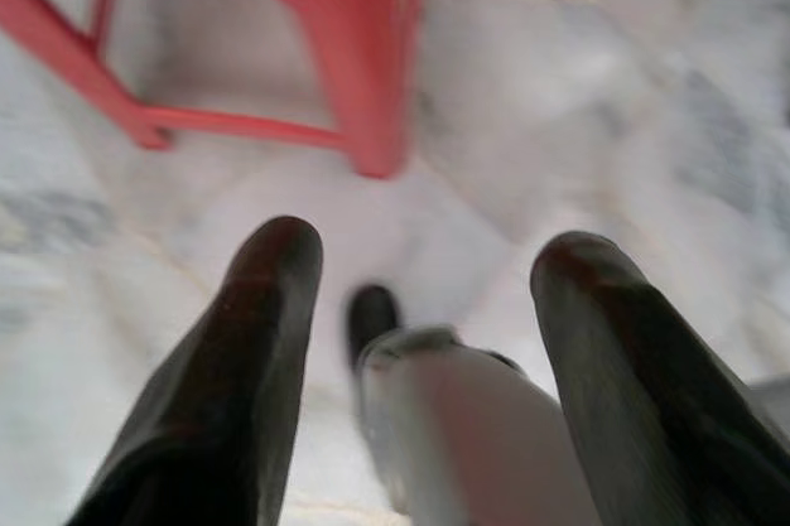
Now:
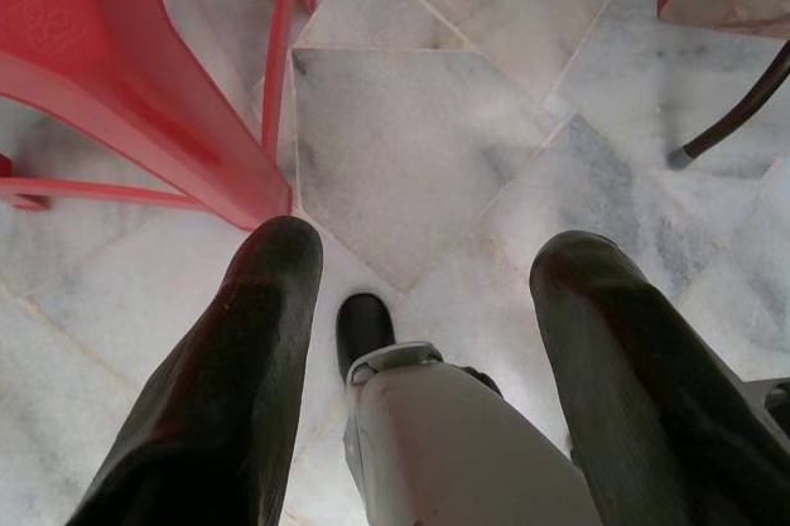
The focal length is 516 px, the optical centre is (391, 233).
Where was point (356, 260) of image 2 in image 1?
[471, 209]
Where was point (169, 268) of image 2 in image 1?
[288, 209]
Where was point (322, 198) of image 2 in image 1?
[439, 146]
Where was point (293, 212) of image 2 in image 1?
[410, 159]
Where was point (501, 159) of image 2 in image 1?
[617, 113]
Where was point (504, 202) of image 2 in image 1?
[619, 156]
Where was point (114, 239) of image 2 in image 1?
[234, 179]
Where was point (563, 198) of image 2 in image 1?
[678, 155]
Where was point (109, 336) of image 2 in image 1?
hidden
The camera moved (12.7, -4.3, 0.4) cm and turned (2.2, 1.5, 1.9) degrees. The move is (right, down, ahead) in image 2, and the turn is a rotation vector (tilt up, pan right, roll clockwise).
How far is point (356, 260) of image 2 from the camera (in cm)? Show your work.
Same point in image 1: (471, 209)
Lens distortion: small
Corrected for the turn = (471, 209) rotated by (-2.2, -1.5, -1.9) degrees = (457, 226)
Parallax in x = 457 - 356 = 101 px
Pixels from centre = 457 - 391 = 66 px
Depth = (focal length * move right - pixels from centre * move ahead) / parallax = (516 * 12.7 - 66 * 0.4) / 101 = (6553.2 - 26.4) / 101 = 6526.8 / 101 = 64.6 cm
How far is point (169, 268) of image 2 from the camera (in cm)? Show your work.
Same point in image 1: (288, 209)
Lens distortion: small
Corrected for the turn = (288, 209) rotated by (-2.2, -1.5, -1.9) degrees = (274, 232)
Parallax in x = 274 - 169 = 105 px
Pixels from centre = 274 - 391 = -117 px
Depth = (focal length * move right - pixels from centre * move ahead) / parallax = (516 * 12.7 - (-117) * 0.4) / 105 = (6553.2 - (-46.8)) / 105 = 6600 / 105 = 62.9 cm
